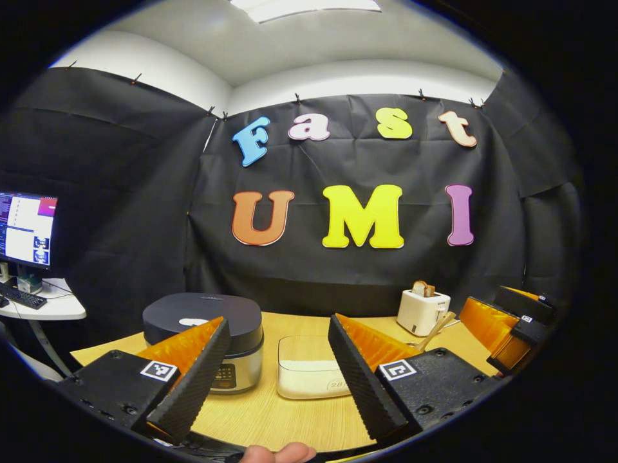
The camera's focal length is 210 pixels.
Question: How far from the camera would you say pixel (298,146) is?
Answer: 93.8cm

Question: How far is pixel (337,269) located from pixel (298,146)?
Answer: 68.2cm

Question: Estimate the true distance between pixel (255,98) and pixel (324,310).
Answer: 194.2cm

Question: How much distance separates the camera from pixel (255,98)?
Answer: 143.8cm

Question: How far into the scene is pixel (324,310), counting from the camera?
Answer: 80.9cm

